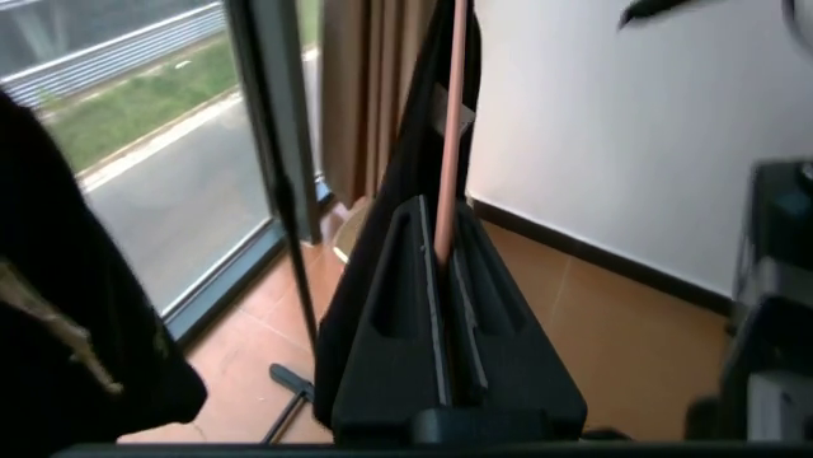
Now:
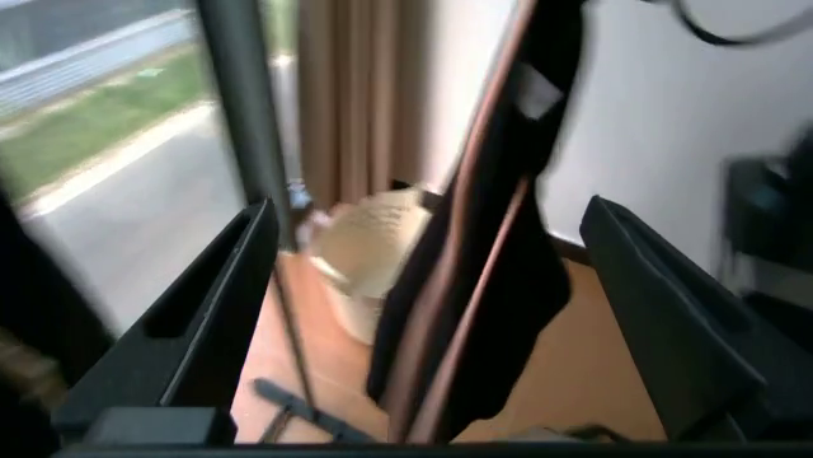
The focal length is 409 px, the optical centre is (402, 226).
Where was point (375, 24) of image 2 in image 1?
[400, 19]
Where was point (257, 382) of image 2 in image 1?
[272, 367]
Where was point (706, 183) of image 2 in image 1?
[735, 188]
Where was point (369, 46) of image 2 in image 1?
[393, 41]
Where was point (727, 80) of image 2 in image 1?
[762, 81]
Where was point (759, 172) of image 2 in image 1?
[791, 177]
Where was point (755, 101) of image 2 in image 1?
[791, 103]
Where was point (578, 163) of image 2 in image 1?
[602, 163]
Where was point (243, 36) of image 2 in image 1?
[271, 29]
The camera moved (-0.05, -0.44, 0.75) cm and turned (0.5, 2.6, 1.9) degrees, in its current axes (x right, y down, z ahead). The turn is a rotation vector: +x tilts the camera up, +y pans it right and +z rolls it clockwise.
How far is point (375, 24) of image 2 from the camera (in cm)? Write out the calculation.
Match in image 1: (400, 19)
Lens distortion: small
Corrected for the turn = (400, 19) rotated by (-0.5, -2.6, -1.9) degrees = (375, 24)
Parallax in x = 375 - 375 = 0 px, too small to triangulate
Depth by eye: about 106.1 cm
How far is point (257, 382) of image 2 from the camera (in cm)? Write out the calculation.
Match in image 1: (272, 367)
Lens distortion: small
Corrected for the turn = (272, 367) rotated by (-0.5, -2.6, -1.9) degrees = (256, 378)
Parallax in y = 378 - 382 = -4 px, too small to triangulate
Depth by eye: about 119.6 cm
